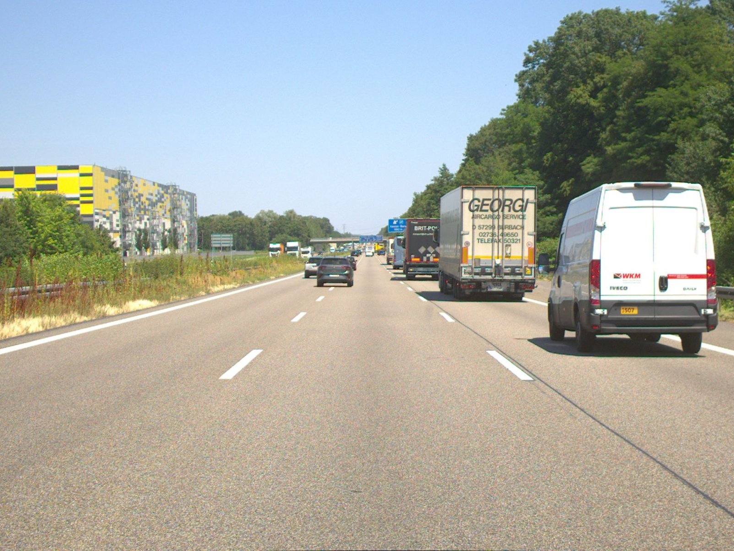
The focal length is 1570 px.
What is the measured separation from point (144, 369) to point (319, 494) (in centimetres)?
1131

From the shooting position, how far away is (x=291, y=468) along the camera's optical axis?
455 inches

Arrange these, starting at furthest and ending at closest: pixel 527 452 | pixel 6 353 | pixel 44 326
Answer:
pixel 44 326 > pixel 6 353 > pixel 527 452

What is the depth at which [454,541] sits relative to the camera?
8632 millimetres

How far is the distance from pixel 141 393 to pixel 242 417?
2864mm

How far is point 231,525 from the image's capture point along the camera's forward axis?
904 cm

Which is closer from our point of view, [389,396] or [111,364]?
[389,396]

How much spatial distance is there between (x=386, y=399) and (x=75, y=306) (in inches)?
848

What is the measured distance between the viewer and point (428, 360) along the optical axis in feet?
77.0

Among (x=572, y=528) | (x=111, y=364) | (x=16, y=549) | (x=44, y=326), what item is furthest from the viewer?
(x=44, y=326)

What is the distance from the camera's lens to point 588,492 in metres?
10.5

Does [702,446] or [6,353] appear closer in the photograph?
[702,446]

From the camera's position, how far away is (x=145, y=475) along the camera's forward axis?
36.8 feet

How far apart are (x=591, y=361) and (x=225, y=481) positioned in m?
13.3

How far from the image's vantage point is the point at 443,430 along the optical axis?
1412 cm

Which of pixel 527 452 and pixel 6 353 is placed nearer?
pixel 527 452

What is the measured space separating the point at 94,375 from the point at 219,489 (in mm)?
10156

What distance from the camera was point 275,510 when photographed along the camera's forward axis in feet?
31.8

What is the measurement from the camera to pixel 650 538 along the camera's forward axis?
8.67 meters

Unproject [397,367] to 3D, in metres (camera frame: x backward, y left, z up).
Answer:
(-21.79, -0.43, -1.27)

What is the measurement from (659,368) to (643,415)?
652 centimetres

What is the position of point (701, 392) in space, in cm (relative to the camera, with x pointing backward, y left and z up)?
(-1816, -387, -134)

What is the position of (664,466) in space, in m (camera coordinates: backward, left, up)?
(-11.93, -2.26, -1.44)
